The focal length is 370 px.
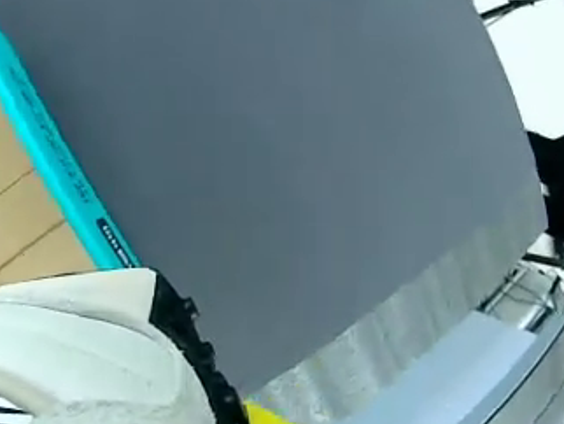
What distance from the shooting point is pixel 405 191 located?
45.7cm

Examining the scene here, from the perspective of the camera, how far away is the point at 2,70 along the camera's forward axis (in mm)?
190

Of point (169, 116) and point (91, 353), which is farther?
point (169, 116)

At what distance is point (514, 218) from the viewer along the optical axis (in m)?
0.553

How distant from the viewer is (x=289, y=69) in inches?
15.57

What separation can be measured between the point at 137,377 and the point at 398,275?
0.436 meters

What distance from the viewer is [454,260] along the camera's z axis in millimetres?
498

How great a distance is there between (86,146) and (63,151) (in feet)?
0.138

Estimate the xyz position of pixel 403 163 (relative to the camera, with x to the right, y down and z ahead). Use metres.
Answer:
(0.156, -0.064, 0.454)

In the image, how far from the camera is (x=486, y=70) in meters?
0.519

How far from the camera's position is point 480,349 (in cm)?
78.6

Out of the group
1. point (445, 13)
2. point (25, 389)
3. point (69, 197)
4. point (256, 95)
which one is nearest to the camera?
point (25, 389)

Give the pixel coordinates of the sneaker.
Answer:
(7, 412)

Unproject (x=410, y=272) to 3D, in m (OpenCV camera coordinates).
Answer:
(0.173, 0.075, 0.467)

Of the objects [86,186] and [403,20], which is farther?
[403,20]

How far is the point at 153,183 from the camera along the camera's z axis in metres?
0.349

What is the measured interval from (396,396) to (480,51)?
2.461ft

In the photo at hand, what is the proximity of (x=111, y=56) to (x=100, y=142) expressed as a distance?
0.093 metres
